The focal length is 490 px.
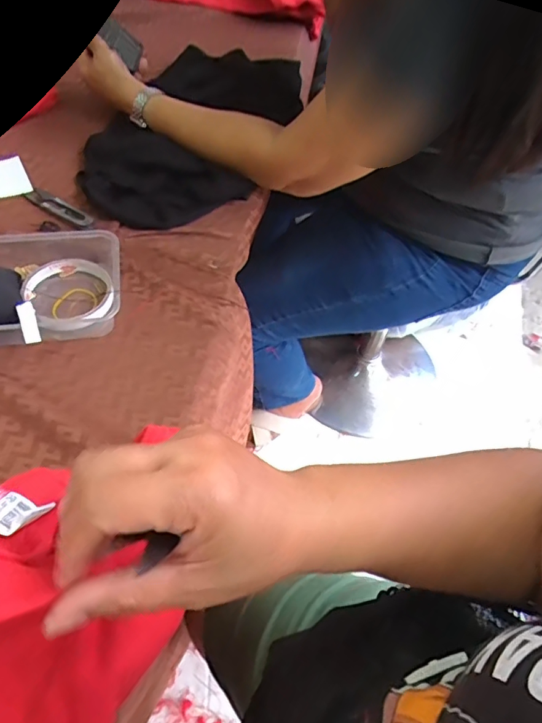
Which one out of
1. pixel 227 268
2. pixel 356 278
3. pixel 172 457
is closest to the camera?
pixel 172 457

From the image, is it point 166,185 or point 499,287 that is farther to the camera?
point 499,287

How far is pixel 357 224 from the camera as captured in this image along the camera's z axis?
28.41 inches

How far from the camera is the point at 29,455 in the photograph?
0.38 m

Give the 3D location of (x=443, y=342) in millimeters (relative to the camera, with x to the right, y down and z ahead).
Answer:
(487, -55, 1378)

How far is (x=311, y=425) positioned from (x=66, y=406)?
80.0cm

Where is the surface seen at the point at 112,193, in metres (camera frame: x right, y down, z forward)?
(-0.182, -0.192, 0.561)

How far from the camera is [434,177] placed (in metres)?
0.62

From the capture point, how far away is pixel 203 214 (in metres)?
0.56

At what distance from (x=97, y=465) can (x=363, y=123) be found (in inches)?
23.90

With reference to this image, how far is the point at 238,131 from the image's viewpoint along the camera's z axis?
1.881 feet

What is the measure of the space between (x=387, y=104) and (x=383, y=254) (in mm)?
194

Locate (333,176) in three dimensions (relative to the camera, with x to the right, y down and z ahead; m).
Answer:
(0.072, -0.214, 0.564)

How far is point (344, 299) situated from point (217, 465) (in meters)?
0.56

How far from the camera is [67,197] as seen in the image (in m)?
0.58

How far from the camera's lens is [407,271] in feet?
2.31

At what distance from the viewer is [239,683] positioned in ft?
1.53

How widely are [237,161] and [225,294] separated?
0.20m

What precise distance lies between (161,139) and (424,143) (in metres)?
0.33

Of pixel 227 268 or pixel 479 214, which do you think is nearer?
pixel 227 268

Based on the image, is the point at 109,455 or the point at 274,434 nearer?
the point at 109,455

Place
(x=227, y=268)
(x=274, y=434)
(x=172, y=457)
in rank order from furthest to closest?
1. (x=274, y=434)
2. (x=227, y=268)
3. (x=172, y=457)

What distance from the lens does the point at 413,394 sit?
4.141 ft
